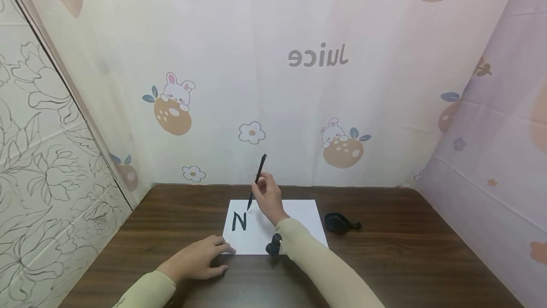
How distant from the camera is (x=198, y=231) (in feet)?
1.926

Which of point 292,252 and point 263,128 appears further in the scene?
point 263,128

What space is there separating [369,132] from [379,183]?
25.7cm

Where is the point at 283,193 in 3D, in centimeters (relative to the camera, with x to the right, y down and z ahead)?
(6.5, 16.5, 75.8)

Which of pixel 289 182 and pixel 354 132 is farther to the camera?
pixel 289 182

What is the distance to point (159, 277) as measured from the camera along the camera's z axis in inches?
15.02

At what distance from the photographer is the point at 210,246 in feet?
1.555

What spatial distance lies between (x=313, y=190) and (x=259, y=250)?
313mm

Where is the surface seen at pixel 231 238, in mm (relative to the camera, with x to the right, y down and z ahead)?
(-100, 269, 577)

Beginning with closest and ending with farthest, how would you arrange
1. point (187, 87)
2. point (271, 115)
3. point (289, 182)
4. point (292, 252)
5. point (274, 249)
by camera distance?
point (292, 252) < point (274, 249) < point (187, 87) < point (271, 115) < point (289, 182)

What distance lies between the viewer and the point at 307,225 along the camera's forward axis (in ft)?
3.354

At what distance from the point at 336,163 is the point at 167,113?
23.00 inches

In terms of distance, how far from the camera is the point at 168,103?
0.581 meters

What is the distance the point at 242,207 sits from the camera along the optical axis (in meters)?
0.664

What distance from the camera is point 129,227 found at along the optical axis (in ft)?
1.967

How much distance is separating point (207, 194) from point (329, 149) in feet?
1.556

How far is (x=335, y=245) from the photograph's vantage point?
0.544 meters

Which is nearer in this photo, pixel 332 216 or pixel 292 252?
pixel 292 252

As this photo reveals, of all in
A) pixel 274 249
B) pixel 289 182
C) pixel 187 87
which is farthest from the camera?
pixel 289 182

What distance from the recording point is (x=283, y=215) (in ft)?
1.708

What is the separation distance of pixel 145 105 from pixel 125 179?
26.0cm

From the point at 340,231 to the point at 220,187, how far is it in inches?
17.54

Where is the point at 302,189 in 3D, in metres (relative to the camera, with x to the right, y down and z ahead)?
(0.137, 0.147, 0.752)
